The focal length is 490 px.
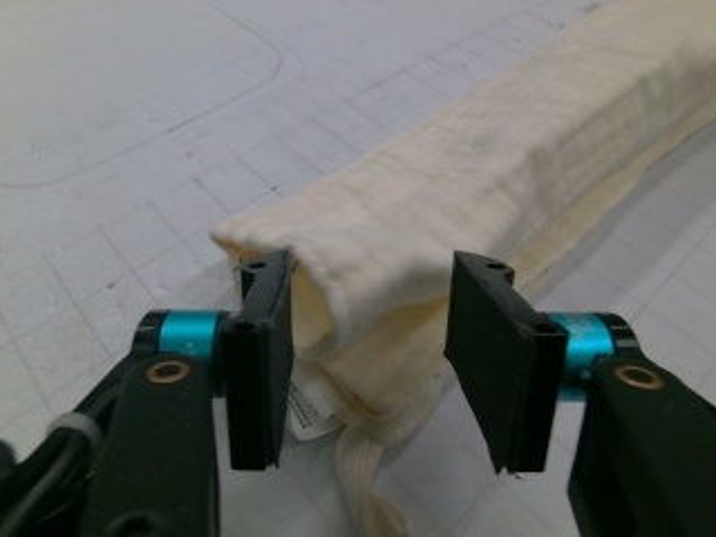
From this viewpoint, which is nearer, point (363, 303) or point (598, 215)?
point (363, 303)

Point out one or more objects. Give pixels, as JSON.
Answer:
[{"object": "cloth", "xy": [522, 124]}]

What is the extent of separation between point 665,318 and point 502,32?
178mm

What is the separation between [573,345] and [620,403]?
0.048 feet

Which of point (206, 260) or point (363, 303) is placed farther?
point (206, 260)

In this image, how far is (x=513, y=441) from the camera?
7.4 centimetres

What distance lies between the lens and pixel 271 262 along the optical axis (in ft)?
0.30

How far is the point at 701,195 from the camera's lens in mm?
199

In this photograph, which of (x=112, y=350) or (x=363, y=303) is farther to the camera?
(x=112, y=350)

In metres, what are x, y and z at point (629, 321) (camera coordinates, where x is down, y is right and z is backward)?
(0.017, 0.086, -0.160)

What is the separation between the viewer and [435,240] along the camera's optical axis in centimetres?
12.3

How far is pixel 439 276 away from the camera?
116 millimetres

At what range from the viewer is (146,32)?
24.4cm

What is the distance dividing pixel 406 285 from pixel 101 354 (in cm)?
9.3

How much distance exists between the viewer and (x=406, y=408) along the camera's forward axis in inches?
4.76

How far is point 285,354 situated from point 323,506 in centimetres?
5.8

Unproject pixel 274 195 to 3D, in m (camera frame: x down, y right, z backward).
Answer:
(-0.027, -0.032, -0.181)

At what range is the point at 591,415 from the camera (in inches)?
2.78
